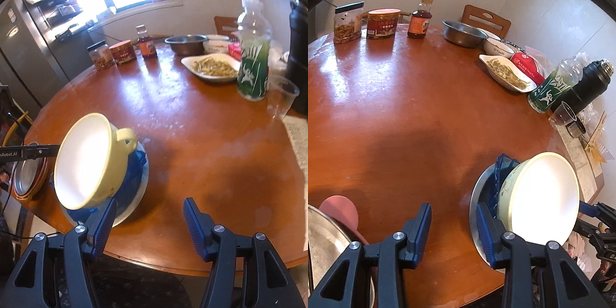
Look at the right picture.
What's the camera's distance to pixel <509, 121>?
30.6 centimeters

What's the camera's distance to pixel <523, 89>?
38.4 centimeters

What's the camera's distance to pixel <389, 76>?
24.4 centimeters

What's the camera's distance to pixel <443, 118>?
24.0 centimeters

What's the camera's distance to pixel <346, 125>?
17.2 centimeters

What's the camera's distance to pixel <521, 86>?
39.3 centimeters

